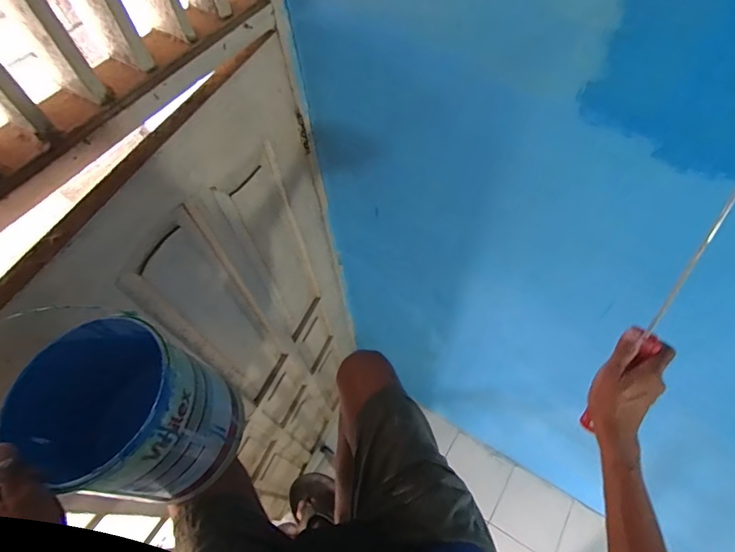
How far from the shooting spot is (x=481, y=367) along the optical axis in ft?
5.20

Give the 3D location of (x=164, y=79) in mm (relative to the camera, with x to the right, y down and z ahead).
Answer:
(-304, -296, 669)

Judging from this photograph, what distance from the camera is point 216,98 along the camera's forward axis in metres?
0.71

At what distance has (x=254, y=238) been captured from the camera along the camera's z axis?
1014 mm

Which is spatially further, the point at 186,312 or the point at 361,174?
the point at 361,174

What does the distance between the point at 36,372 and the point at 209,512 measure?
0.27 m

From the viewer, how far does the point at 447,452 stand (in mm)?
2407

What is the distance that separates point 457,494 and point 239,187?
682 mm

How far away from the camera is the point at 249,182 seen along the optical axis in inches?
35.79

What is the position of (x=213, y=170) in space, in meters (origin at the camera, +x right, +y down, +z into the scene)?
(-0.273, -0.188, 0.788)

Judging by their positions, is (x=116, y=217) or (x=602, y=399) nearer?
(x=602, y=399)

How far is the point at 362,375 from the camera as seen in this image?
649 mm

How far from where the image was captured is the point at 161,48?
674mm

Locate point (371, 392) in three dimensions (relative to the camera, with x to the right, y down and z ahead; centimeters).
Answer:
(0.7, 16.9, 62.3)

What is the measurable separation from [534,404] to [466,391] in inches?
11.20

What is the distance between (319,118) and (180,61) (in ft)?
1.24

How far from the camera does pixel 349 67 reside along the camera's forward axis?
2.816ft

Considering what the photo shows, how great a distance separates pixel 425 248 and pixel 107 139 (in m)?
0.86

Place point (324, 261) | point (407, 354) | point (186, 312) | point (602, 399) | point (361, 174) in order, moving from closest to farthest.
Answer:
point (602, 399) → point (186, 312) → point (361, 174) → point (324, 261) → point (407, 354)

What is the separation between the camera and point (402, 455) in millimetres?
566

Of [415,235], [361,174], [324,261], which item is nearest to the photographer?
[361,174]

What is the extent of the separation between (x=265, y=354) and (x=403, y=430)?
2.540 feet
